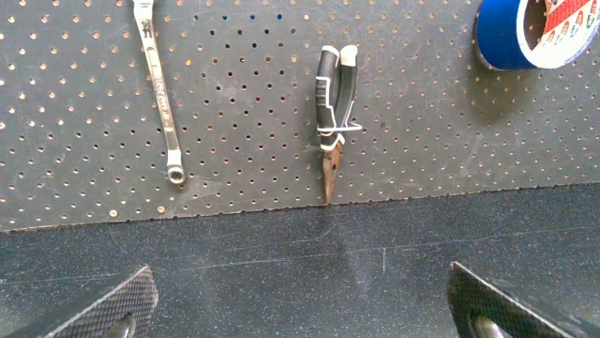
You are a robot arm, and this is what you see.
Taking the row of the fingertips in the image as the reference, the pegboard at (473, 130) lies above it.
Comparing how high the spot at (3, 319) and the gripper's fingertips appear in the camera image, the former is lower.
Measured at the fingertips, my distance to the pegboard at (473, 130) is 35 cm.
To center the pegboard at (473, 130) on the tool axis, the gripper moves 20 cm to the right and 4 cm down.
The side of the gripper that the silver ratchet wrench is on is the left.
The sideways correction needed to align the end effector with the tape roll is 24 cm to the right.
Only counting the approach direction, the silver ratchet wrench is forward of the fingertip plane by 21 cm.
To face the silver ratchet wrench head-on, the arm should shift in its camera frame up.
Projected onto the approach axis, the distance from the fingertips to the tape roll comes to 30 cm.
